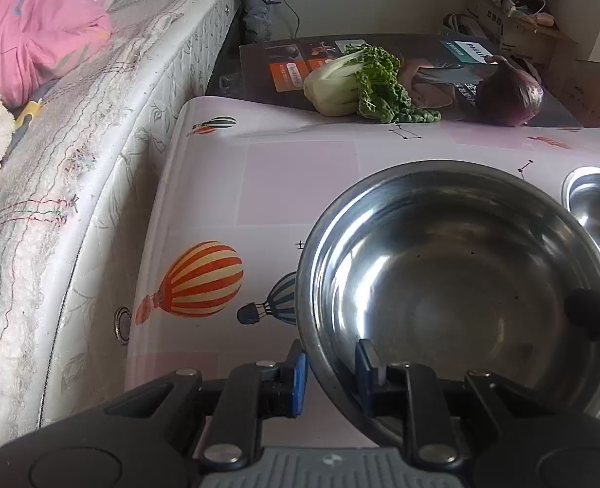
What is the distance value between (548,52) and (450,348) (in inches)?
63.87

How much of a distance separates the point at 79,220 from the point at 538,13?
1619 millimetres

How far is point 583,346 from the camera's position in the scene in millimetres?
130

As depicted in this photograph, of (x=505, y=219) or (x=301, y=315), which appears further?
(x=505, y=219)

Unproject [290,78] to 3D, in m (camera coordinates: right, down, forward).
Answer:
(-0.018, -0.254, 0.517)

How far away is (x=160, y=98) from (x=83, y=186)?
0.924ft

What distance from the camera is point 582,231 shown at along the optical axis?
0.502 feet

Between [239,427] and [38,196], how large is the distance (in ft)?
0.957

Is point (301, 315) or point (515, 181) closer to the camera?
point (301, 315)

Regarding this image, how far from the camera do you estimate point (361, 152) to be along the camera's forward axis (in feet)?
1.067

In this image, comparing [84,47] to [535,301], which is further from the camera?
[84,47]

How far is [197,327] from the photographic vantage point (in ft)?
0.762

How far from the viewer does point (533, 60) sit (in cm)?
116.5

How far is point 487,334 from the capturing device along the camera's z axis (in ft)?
0.538

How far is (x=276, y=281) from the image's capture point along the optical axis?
250 mm

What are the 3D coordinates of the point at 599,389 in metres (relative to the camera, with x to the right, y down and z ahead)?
(0.128, 0.062, 0.107)

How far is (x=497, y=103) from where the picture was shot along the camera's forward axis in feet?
1.324

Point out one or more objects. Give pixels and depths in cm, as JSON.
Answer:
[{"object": "table", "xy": [240, 183], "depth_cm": 31.0}, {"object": "quilted mattress", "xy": [84, 164], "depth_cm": 30.0}, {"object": "big bowl", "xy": [454, 281], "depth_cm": 17.8}, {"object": "glossy printed box", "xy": [279, 62], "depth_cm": 55.5}]
